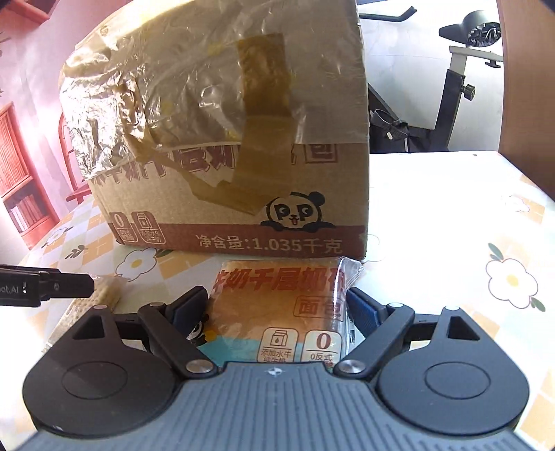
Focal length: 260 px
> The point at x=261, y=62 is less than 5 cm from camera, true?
No
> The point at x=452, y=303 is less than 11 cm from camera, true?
No
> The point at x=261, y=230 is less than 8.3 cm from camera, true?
No
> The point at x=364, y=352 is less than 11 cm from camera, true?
Yes
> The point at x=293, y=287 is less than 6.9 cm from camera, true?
No
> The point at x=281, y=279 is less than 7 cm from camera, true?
No
